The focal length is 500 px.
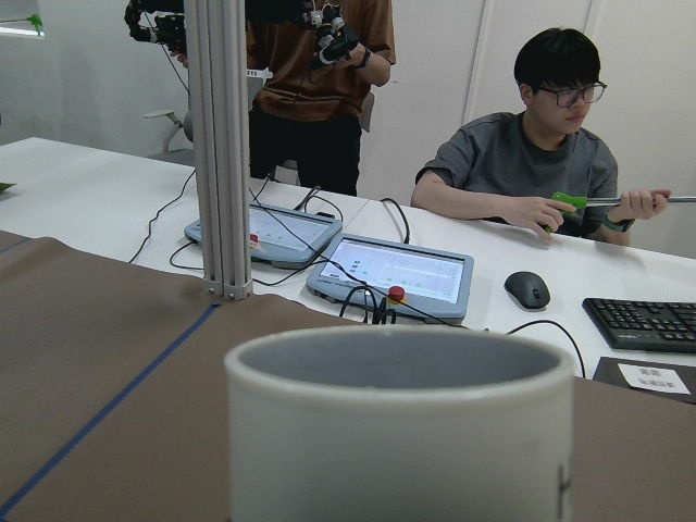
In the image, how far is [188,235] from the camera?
1082mm

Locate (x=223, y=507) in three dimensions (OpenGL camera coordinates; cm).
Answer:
(-11.2, -22.1, -44.8)

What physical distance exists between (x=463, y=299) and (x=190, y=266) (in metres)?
0.540

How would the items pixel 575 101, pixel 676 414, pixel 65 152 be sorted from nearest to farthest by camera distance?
1. pixel 676 414
2. pixel 575 101
3. pixel 65 152

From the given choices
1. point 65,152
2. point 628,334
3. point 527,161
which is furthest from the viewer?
point 65,152

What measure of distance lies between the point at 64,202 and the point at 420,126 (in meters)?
1.693

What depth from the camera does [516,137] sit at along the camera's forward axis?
138.4cm

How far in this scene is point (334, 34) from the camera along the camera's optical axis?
47.99 inches

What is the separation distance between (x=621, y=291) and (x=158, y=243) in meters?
0.981

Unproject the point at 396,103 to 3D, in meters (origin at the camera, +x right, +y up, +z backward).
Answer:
(0.229, 0.759, -2.453)

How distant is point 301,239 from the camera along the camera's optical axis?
1.077 m

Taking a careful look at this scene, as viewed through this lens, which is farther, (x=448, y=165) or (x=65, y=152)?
(x=65, y=152)

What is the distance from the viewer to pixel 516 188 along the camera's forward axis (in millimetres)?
1364

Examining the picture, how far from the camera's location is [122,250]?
41.55 inches

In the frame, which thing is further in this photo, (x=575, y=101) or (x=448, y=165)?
(x=448, y=165)

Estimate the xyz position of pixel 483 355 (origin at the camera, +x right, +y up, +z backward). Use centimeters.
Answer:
(4.0, -2.8, -14.9)

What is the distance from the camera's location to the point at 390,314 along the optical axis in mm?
879

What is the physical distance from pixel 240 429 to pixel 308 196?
1238 mm

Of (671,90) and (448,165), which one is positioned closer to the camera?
(448,165)

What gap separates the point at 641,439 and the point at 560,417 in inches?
21.37

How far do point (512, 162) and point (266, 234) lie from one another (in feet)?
2.353

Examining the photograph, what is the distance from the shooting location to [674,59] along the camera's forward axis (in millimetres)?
2068

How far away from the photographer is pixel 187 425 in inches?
20.72
